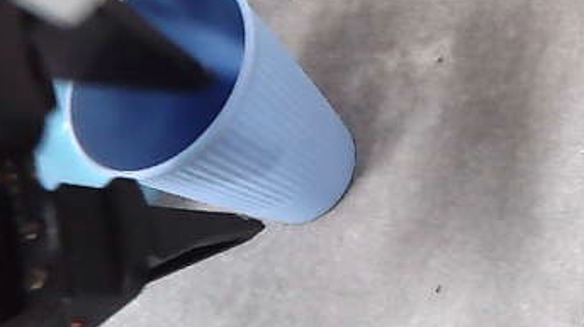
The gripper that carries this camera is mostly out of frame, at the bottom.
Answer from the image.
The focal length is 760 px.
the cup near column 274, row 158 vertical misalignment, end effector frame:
3.6 centimeters down
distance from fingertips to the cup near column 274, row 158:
15.8 centimeters
